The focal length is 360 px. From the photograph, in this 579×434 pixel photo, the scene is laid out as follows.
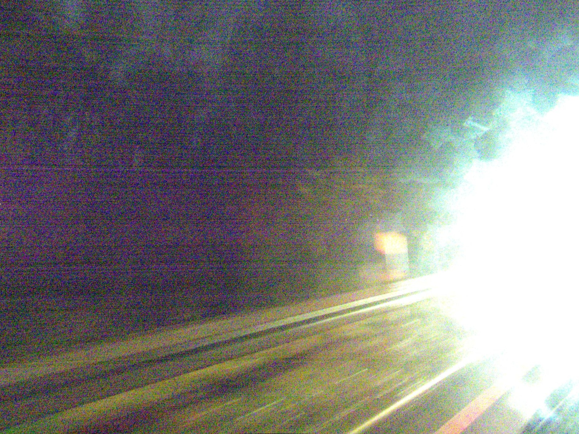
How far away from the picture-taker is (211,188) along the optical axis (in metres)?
8.65

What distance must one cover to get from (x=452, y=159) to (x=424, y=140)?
34.3 metres

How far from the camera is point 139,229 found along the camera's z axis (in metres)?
6.66

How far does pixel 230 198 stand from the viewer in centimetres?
712

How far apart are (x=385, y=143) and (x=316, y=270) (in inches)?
1851

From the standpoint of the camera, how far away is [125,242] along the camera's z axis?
19.1 feet

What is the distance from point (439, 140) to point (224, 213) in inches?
1790

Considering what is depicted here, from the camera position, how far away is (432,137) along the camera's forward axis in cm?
4724

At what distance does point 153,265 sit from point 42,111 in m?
4.89

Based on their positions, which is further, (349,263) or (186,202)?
(349,263)

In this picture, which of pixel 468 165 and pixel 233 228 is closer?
pixel 233 228

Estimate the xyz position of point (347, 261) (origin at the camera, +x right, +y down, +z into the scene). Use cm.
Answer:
(138, 102, 867)

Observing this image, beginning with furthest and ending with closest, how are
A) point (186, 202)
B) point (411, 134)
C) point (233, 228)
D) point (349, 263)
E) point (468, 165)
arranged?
point (411, 134) → point (468, 165) → point (349, 263) → point (233, 228) → point (186, 202)

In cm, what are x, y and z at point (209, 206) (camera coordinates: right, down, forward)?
(-185, -24, 823)

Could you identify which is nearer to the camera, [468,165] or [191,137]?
[468,165]

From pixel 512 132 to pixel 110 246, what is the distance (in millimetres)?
46113

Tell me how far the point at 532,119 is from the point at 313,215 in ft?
123

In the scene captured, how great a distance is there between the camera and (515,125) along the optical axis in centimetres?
4044

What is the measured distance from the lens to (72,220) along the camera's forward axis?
5.37 m

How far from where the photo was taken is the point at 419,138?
48929 millimetres

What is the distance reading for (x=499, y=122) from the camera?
112ft

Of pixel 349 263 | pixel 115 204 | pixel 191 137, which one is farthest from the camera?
pixel 191 137

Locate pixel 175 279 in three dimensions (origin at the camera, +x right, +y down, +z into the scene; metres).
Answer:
(-6.12, 3.23, 19.08)
